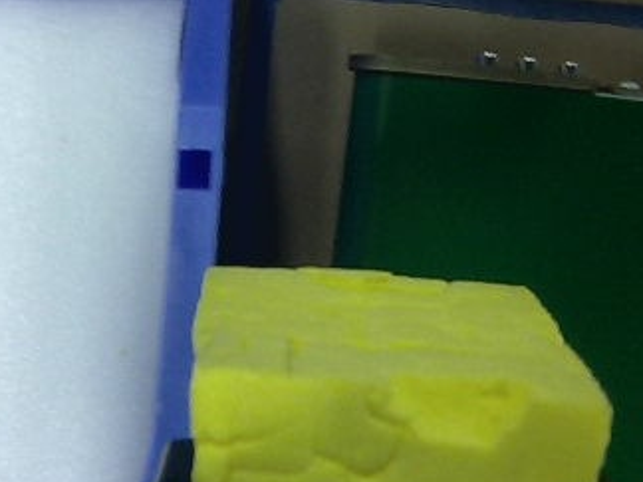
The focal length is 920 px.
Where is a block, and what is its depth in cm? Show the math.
Location: (401, 433)
Edge pixels: (197, 450), (604, 450)
Size in the image = 604 - 197 = 407 px
Actual size ~ 5.7 cm
Depth = focal length * actual size / size in the image = 920 * 5.7 / 407 = 12.9 cm
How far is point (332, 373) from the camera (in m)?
0.128
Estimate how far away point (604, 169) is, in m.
0.309
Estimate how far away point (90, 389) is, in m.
0.337
